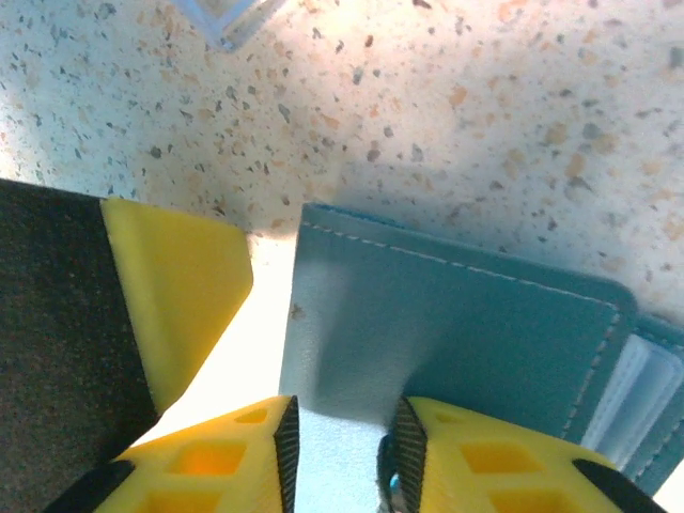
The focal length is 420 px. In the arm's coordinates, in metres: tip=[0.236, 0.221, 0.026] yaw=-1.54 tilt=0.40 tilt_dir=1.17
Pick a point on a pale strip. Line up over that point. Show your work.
Pale strip: at (644, 390)
Where the gripper would land: (357, 402)
Gap right in the picture ≈ 0.058 m
Gap up in the picture ≈ 0.009 m
Picture right, in the arm's axes = (cos(yaw), sin(yaw)) = (cos(-1.54), sin(-1.54)) = (0.031, -1.000)
Picture up, in the arm's axes = (-sin(yaw), cos(yaw)) = (1.000, 0.031)
Move = gap right × picture right + gap up × picture up = 0.058 × (0.031, -1.000) + 0.009 × (1.000, 0.031) = (0.011, -0.058) m
Target = tip + move = (0.236, 0.221) + (0.011, -0.058) = (0.247, 0.163) m
Length of the move = √(0.011² + (-0.058)²) = 0.059 m
Lined up to begin with (within 0.02 m)? 0.059 ≥ 0.02, so no
